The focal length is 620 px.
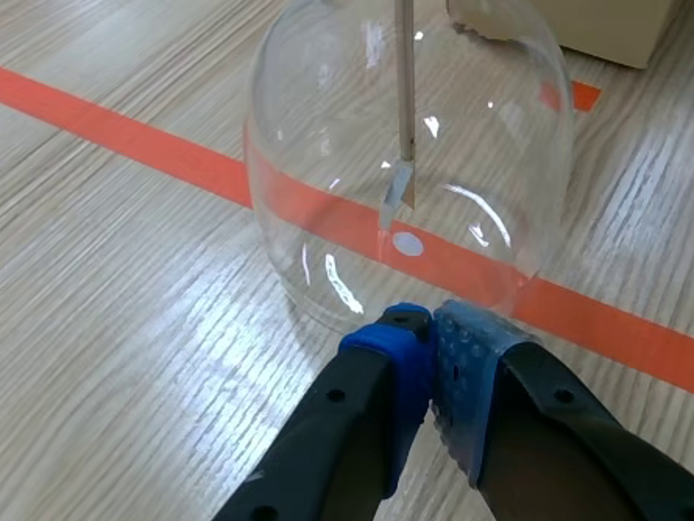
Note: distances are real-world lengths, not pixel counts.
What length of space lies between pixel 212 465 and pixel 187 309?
58 mm

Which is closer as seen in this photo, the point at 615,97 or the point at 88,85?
the point at 615,97

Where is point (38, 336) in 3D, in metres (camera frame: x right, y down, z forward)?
(-0.104, 0.026, 0.211)

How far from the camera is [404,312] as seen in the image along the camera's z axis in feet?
0.466

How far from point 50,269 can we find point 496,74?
172 millimetres

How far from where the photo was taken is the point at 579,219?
225 mm

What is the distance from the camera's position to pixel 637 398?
0.177 metres

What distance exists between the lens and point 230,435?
182mm

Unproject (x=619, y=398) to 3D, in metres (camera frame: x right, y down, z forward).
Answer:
(0.082, 0.042, 0.177)

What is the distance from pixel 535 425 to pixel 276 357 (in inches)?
4.39

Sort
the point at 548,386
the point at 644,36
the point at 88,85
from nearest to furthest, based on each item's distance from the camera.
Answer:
the point at 548,386 → the point at 644,36 → the point at 88,85

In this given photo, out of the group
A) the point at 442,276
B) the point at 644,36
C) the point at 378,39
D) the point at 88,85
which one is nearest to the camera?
the point at 378,39

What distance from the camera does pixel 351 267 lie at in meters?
0.208

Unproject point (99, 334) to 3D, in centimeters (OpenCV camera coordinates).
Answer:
(-8.3, 2.5, 20.9)

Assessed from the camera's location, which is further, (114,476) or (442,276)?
(442,276)

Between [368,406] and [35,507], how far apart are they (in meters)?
0.123

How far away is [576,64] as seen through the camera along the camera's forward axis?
0.936 feet

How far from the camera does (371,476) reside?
0.367ft

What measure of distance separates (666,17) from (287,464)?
26.5 cm

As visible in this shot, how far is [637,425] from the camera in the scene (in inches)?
6.76

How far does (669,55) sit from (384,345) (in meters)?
0.244

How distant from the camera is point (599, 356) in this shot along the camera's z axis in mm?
187

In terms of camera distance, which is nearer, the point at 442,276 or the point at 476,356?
the point at 476,356
